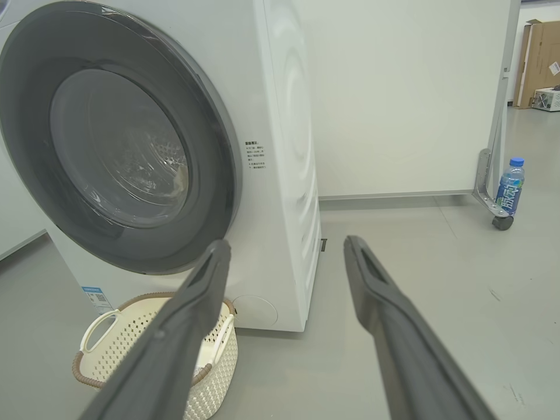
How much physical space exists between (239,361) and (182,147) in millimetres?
468

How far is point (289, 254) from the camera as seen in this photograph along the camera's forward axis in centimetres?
54.3

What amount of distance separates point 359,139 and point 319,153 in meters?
0.149

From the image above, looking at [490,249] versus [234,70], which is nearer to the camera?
[234,70]

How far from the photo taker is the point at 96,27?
394 mm

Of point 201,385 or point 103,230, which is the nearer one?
point 201,385

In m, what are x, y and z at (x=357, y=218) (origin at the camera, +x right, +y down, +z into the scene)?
(0.297, 0.032, 1.112)

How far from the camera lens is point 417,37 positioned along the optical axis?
86.2 centimetres

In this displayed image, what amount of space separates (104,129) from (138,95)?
0.434 ft

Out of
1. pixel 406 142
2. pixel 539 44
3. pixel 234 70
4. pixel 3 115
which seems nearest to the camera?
pixel 234 70

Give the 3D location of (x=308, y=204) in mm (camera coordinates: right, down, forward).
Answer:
(66, -14, 700)

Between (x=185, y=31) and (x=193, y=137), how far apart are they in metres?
0.148

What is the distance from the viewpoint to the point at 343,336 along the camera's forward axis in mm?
647

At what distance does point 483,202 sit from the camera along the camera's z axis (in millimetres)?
983

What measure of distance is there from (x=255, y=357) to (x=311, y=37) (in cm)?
93.5

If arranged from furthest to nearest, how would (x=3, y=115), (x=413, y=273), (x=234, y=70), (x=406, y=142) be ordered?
(x=406, y=142)
(x=413, y=273)
(x=3, y=115)
(x=234, y=70)

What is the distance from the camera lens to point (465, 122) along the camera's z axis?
952 millimetres

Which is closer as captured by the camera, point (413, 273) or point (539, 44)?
point (413, 273)

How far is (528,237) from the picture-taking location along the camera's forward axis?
0.851 meters

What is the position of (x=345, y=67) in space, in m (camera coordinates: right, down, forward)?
(0.213, -0.469, 0.933)

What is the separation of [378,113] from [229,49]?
0.721 metres

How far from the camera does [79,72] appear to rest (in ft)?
1.575

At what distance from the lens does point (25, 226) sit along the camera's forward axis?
1.206m
